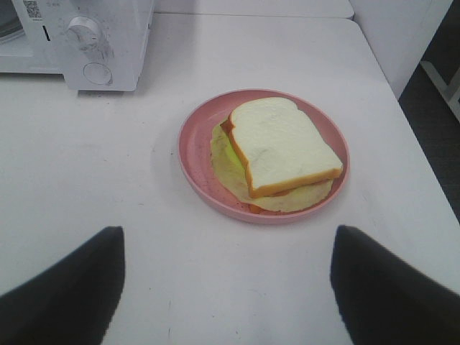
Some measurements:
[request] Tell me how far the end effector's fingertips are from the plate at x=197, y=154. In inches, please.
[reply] 13.3in
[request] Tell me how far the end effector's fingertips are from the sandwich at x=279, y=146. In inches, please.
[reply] 11.7in
